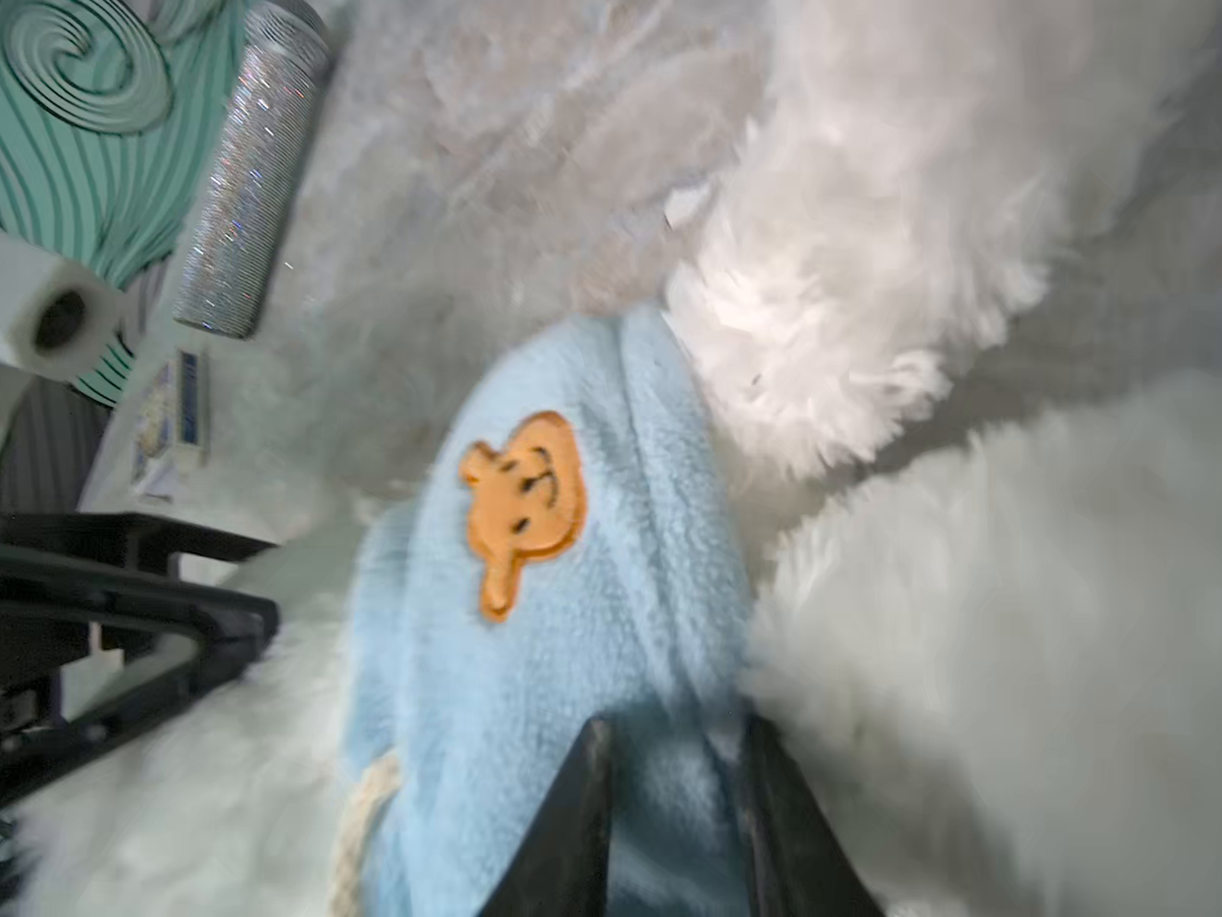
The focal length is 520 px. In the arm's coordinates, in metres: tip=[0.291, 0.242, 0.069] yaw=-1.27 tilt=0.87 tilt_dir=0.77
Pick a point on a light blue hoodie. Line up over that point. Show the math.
Light blue hoodie: pixel (555, 635)
Spot straight below the gripper: (669, 745)
Offset right in the picture ≈ -0.018 m
Offset up in the picture ≈ 0.018 m
Picture right, in the arm's axes = (cos(yaw), sin(yaw)) = (cos(-1.27), sin(-1.27)) = (0.296, -0.955)
Picture up, in the arm's axes = (-sin(yaw), cos(yaw)) = (0.955, 0.296)
Move = offset right * picture right + offset up * picture up = -0.018 * (0.296, -0.955) + 0.018 * (0.955, 0.296) = (0.012, 0.023) m
Goal = tip + move = (0.291, 0.242) + (0.012, 0.023) = (0.303, 0.265) m
Length of the move = sqrt(0.012^2 + 0.023^2) = 0.026 m
Already lined up (within 0.02 m)? 0.026 >= 0.02, so no
